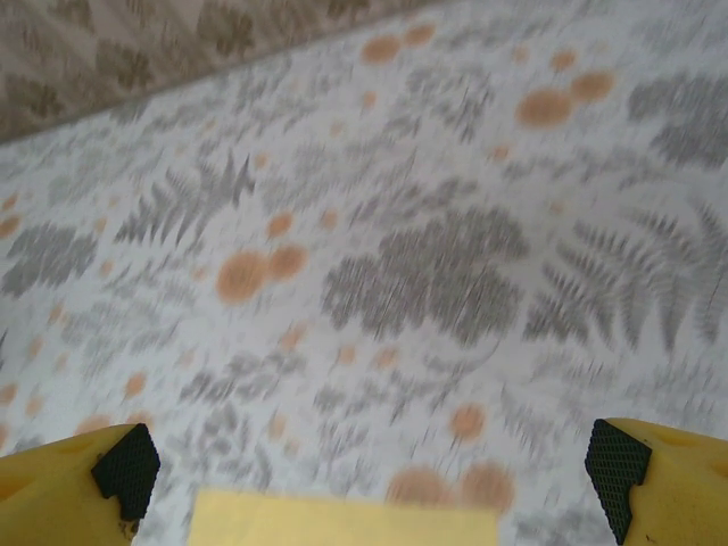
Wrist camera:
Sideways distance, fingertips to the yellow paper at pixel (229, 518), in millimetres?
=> left 91 mm
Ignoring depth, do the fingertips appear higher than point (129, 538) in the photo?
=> yes
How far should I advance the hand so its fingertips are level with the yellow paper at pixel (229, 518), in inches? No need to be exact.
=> roughly 5 in
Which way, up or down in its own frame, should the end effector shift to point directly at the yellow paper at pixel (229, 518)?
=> down
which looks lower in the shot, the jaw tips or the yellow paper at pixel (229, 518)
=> the yellow paper at pixel (229, 518)
